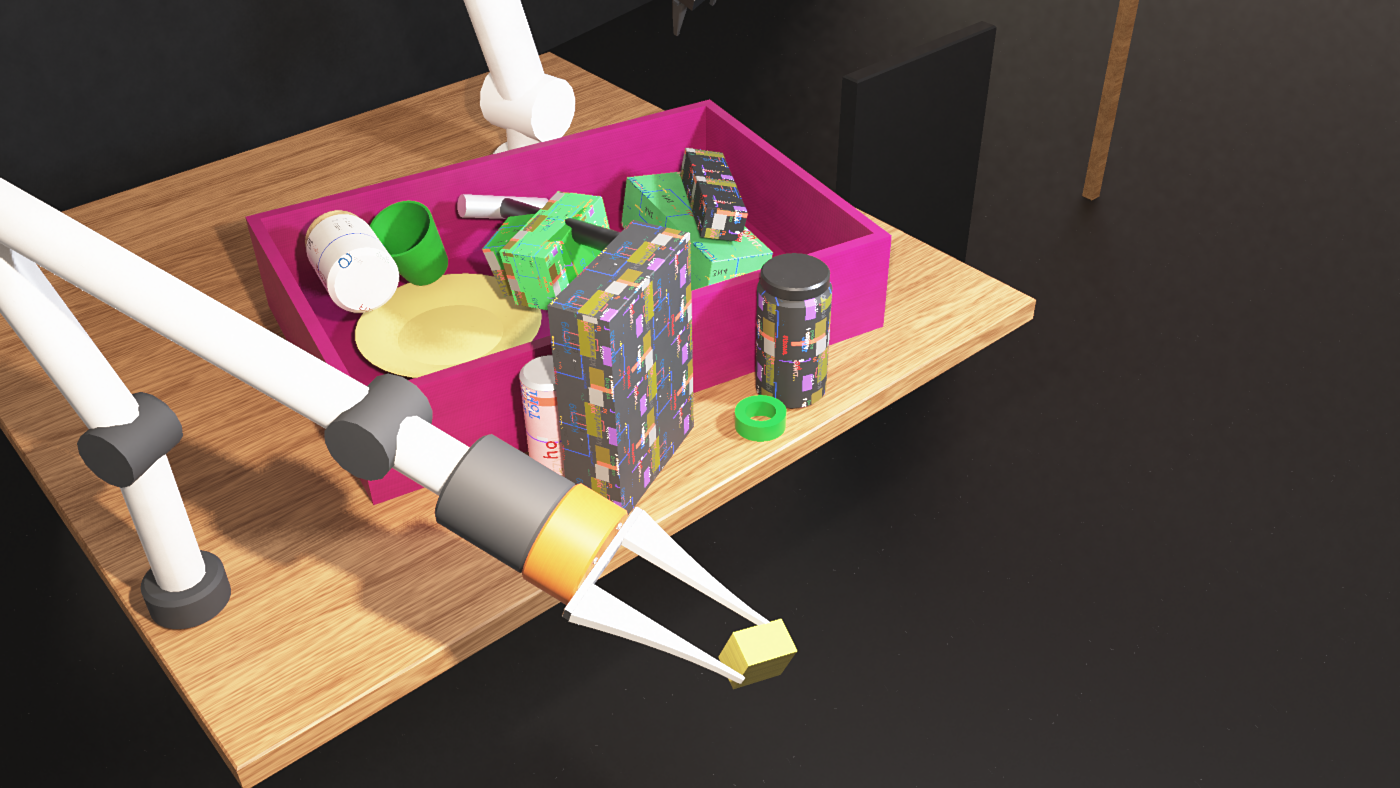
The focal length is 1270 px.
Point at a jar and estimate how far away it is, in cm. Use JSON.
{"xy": [793, 329], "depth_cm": 126.6}
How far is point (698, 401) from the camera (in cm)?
134.7
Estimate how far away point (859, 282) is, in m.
1.394
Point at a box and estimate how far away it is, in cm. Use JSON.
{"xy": [541, 257], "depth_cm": 134.4}
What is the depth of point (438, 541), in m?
1.185
